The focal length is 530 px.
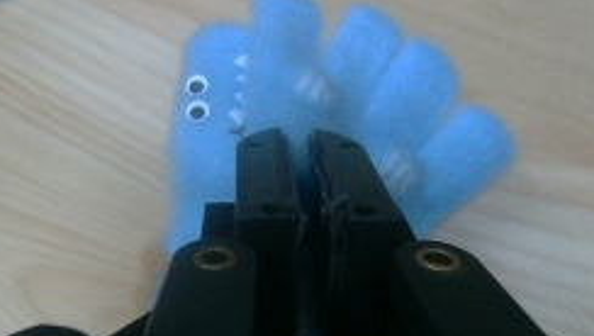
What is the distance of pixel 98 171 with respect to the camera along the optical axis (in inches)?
6.93

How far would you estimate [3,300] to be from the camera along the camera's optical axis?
156 mm

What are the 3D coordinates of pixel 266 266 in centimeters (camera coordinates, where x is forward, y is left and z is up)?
(8.0, 0.5, -1.5)

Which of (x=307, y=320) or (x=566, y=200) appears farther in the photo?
(x=566, y=200)

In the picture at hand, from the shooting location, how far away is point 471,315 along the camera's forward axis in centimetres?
6.4

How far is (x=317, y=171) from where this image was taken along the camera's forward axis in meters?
0.10

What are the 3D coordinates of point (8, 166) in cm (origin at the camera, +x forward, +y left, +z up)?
(17.5, 10.1, 0.0)

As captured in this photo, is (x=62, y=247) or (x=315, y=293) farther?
(x=62, y=247)

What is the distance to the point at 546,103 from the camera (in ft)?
0.65

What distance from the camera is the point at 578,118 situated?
195 mm

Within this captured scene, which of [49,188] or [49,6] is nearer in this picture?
[49,188]

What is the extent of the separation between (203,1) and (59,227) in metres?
0.10

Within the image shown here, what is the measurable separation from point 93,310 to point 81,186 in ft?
0.14

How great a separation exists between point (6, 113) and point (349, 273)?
0.520 ft

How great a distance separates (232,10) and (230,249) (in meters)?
0.15

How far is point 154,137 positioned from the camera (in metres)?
0.18

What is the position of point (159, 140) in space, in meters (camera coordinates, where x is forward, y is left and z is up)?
(0.182, 0.049, 0.010)

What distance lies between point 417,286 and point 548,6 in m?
0.19

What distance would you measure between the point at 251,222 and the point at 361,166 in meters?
0.02

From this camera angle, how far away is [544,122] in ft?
0.64

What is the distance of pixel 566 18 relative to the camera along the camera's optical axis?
21.4cm

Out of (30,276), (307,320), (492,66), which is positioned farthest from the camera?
(492,66)

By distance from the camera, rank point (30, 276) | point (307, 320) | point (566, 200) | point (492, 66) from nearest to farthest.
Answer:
point (307, 320) → point (30, 276) → point (566, 200) → point (492, 66)
